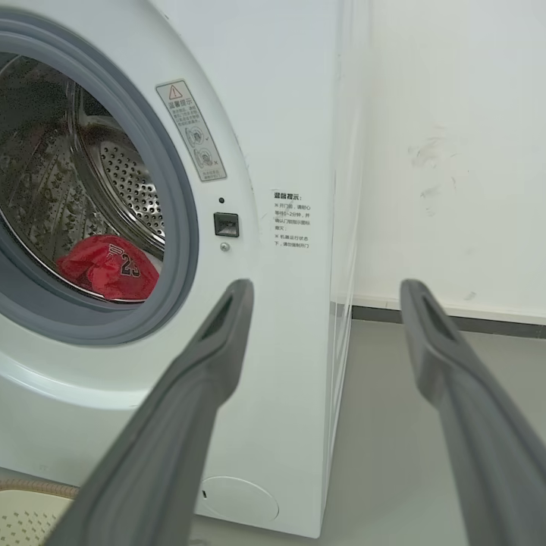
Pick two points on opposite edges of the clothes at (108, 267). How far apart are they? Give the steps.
Real size ≈ 9.1 cm
Edges: (95, 293), (124, 239)
Size in pixels = √((124 − 95)² + (293 − 239)²) = 61 px
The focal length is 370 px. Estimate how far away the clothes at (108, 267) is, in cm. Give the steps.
Depth = focal length × real size / size in pixels = 370 × 9.1 / 61 = 55.2 cm
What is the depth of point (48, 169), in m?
0.68
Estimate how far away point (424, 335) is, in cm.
9.0
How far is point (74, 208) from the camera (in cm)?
72.5
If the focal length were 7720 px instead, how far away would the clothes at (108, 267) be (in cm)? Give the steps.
Depth = focal length × real size / size in pixels = 7720 × 9.1 / 61 = 1151.7 cm
